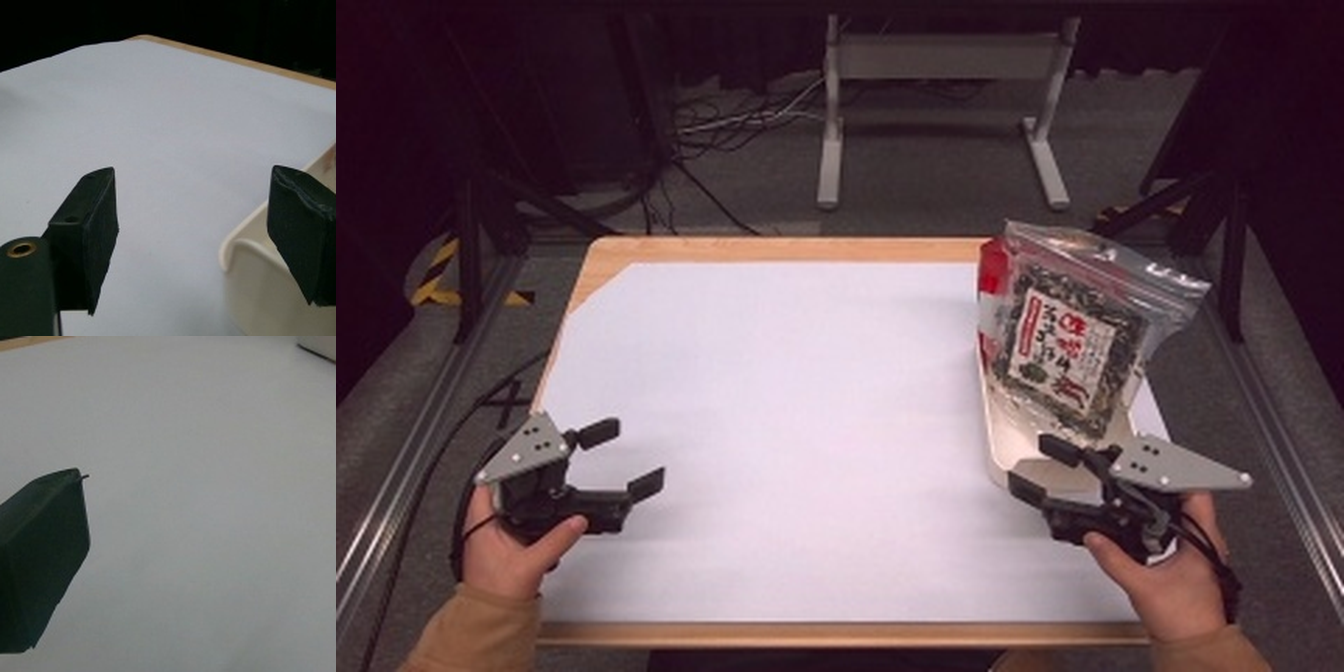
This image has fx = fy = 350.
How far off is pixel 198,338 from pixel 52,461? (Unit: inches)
11.5 inches
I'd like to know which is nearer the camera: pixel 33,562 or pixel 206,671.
pixel 33,562
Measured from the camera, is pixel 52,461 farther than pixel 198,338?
no
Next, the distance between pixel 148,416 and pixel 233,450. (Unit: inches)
3.3 inches
